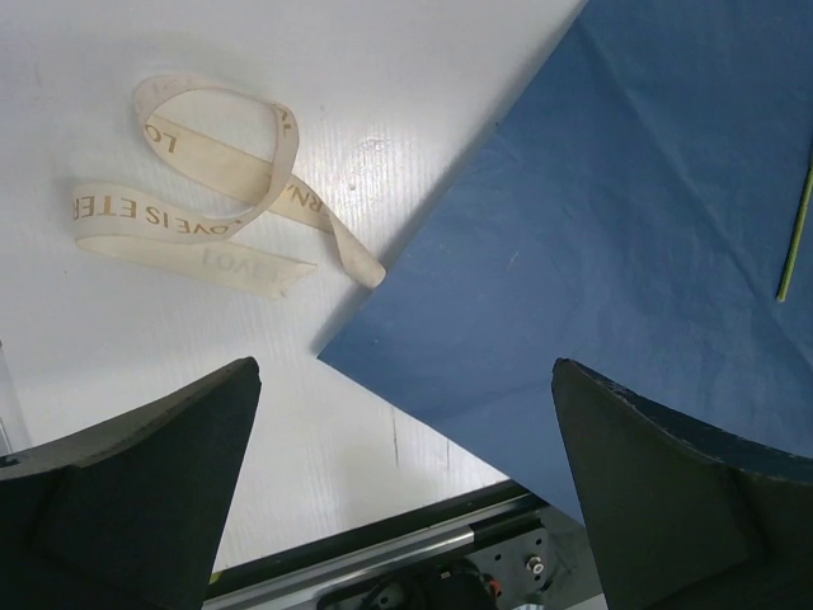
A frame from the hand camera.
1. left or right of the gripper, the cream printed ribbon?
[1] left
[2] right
1
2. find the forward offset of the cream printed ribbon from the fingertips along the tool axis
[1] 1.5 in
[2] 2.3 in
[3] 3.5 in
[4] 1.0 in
3
